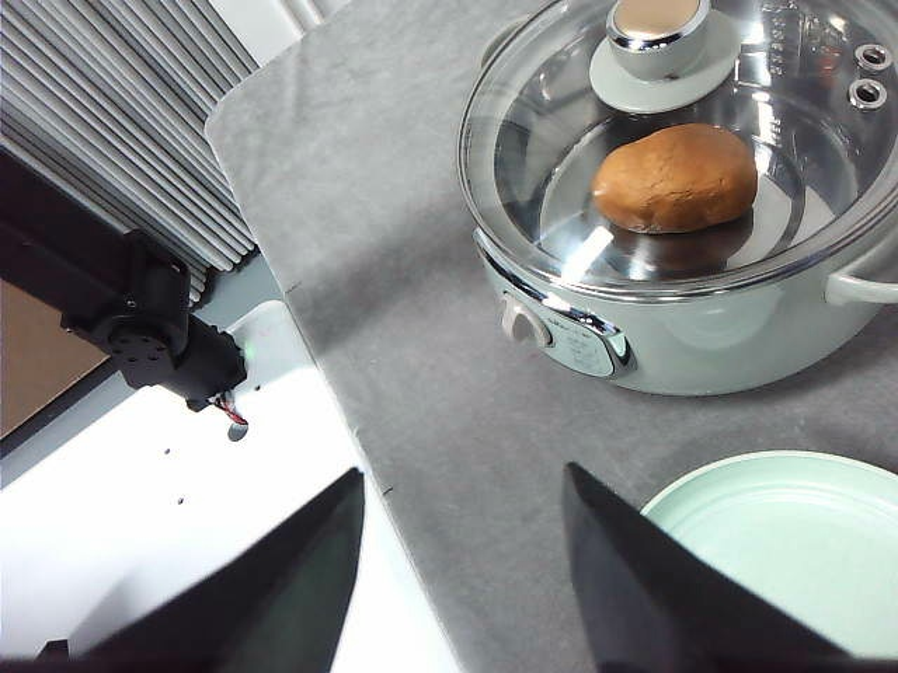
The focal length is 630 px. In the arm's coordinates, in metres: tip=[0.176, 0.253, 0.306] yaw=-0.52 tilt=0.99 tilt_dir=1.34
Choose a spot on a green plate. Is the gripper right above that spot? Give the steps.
Green plate: at (796, 525)
Spot straight below the gripper: (661, 648)
Offset right in the image ≈ 0.080 m
Offset up in the image ≈ 0.057 m
Image right, in the arm's axes = (cos(yaw), sin(yaw)) = (cos(-0.52), sin(-0.52)) = (0.868, -0.497)
Image up, in the arm's axes = (-sin(yaw), cos(yaw)) = (0.497, 0.868)
Move = offset right * image right + offset up * image up = 0.080 * (0.868, -0.497) + 0.057 * (0.497, 0.868) = (0.098, 0.010) m
Target = tip + move = (0.176, 0.253) + (0.098, 0.010) = (0.274, 0.263) m
Length of the move = sqrt(0.098^2 + 0.010^2) = 0.099 m
Lined up (within 0.02 m)? 0.099 >= 0.02, so no
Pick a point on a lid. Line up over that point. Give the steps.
Lid: at (538, 129)
Spot straight below the gripper: (661, 648)
Offset right in the image ≈ -0.019 m
Offset up in the image ≈ 0.306 m
Image right, in the arm's axes = (cos(yaw), sin(yaw)) = (cos(-0.52), sin(-0.52)) = (0.868, -0.497)
Image up, in the arm's axes = (-sin(yaw), cos(yaw)) = (0.497, 0.868)
Move = offset right * image right + offset up * image up = -0.019 * (0.868, -0.497) + 0.306 * (0.497, 0.868) = (0.136, 0.275) m
Target = tip + move = (0.176, 0.253) + (0.136, 0.275) = (0.312, 0.528) m
Length of the move = sqrt(0.136^2 + 0.275^2) = 0.307 m
Lined up already (within 0.02 m)? 0.307 >= 0.02, so no
